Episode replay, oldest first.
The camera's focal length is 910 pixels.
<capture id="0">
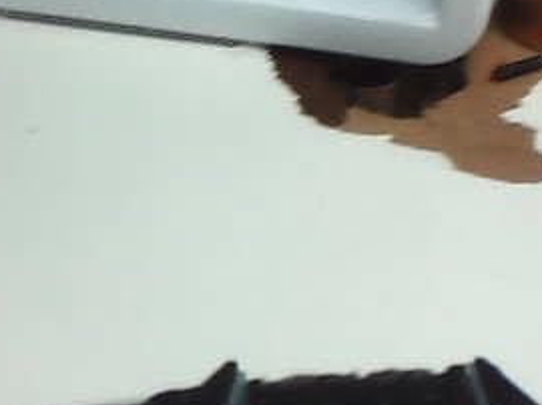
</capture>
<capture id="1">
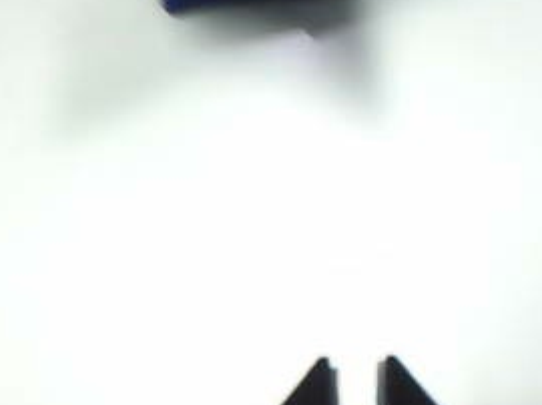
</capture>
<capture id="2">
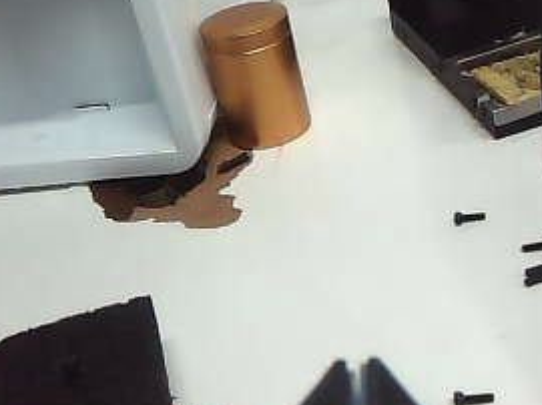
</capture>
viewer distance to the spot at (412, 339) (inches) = 13.1
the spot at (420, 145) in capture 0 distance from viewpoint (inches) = 9.4
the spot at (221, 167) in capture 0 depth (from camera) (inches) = 9.3
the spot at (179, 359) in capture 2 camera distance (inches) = 13.9
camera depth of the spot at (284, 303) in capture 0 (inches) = 7.9
